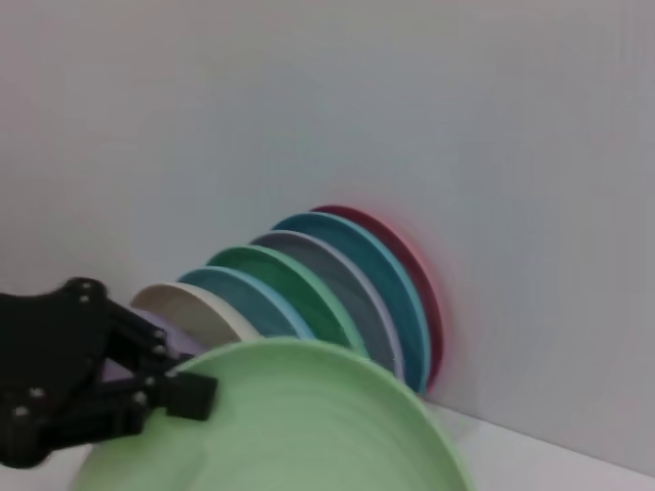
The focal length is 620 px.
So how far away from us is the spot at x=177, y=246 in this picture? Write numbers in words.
seventy-one centimetres
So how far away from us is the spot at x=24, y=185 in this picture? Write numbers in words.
eighty-three centimetres
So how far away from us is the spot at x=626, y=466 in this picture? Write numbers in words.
forty-eight centimetres
